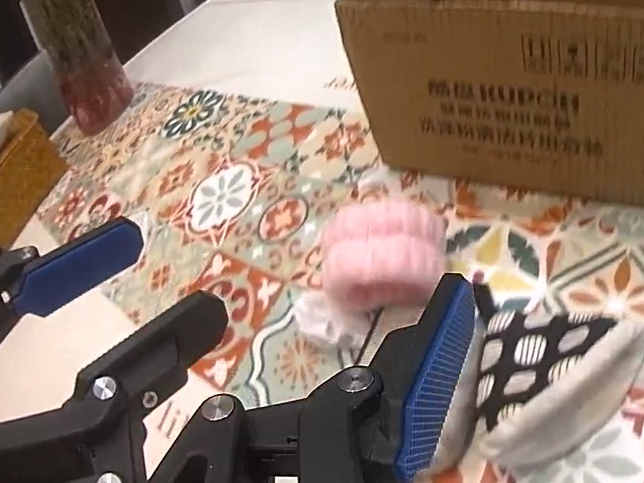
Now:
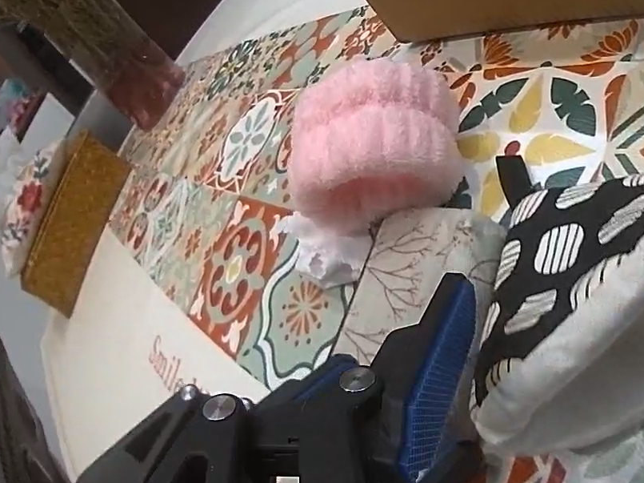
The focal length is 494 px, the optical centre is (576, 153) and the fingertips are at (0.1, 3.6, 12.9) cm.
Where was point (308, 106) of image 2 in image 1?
[351, 220]
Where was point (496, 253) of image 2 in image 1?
[481, 346]
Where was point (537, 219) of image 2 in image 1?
[511, 330]
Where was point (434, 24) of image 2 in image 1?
[419, 161]
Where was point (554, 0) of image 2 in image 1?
[518, 174]
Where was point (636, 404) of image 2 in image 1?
[563, 442]
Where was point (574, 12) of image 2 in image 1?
[529, 183]
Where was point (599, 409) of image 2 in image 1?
[548, 440]
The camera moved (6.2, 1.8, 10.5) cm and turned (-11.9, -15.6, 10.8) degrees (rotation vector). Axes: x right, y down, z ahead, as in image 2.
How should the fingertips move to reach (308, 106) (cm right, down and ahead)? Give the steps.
Match in image 1: (351, 220)
Lens distortion: noticeable, but triangulation still works here
Corrected for the turn = (351, 220) rotated by (11.9, 15.6, -10.8) degrees = (506, 141)
Shift in x = 506 − 308 = 198 px
Pixels from centre = 506 − 576 = -70 px
Depth = (focal length × move right − pixels from centre × move ahead) / shift = (494 × 6.2 − (-70) × 10.5) / 198 = (3062.8 − (-735)) / 198 = 3797.8 / 198 = 19.2 cm
Right of the camera ≈ -11.7 cm
Down from the camera ≈ -2.1 cm
Offset = (right, down, depth) − fingertips = (-11.7, -2.1, 19.2) − (0.1, 3.6, 12.9) = (-11.8, -5.7, 6.3) cm
Between the fingers? no
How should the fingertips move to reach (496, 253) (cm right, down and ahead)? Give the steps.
Match in image 1: (481, 346)
Lens distortion: noticeable, but triangulation still works here
Corrected for the turn = (481, 346) rotated by (11.9, 15.6, -10.8) degrees = (644, 235)
Shift in x = 644 − 496 = 148 px
Pixels from centre = 644 − 576 = 68 px
Depth = (focal length × move right − pixels from centre × move ahead) / shift = (494 × 6.2 − 68 × 10.5) / 148 = (3062.8 − 714) / 148 = 2348.8 / 148 = 15.9 cm
Right of the camera = (x − centre x) × depth / focal length = (496 − 576) × 15.9 / 494 = -2.6 cm
Down from the camera = (y − centre y) × depth / focal length = (253 − 153) × 15.9 / 494 = 3.2 cm
Offset = (right, down, depth) − fingertips = (-2.6, 3.2, 15.9) − (0.1, 3.6, 12.9) = (-2.7, -0.4, 3.0) cm
Between the fingers? no
